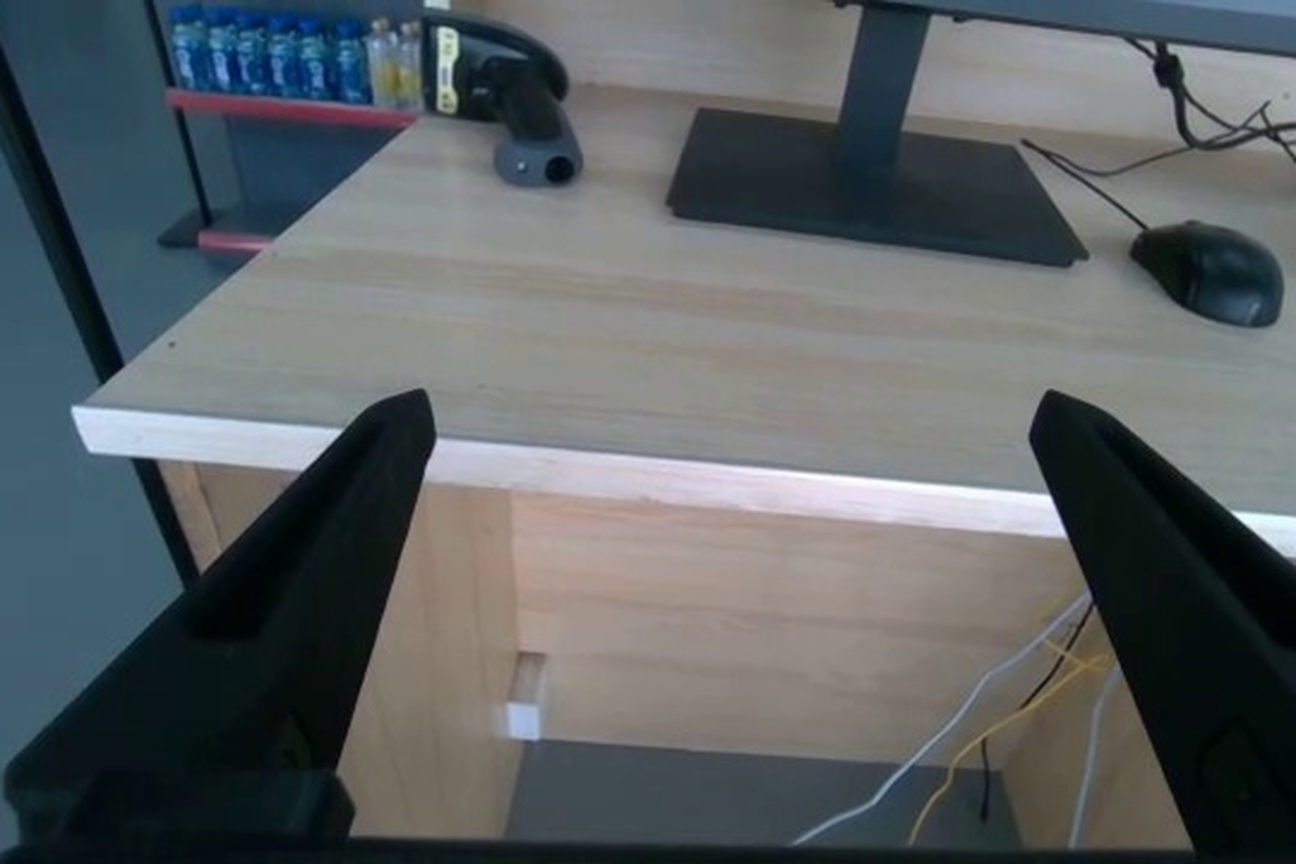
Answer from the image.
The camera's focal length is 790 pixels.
**From the gripper camera's point of view, where exactly is the bottle? Please answer with x, y, z in cm using the axes x forward, y left, z up.**
(133.4, 74.2, 66.5)

**What are the coordinates, in cm, of the black mouse in a camera-centered frame with axes x forward, y left, z up?**
(38.7, -26.4, 9.4)

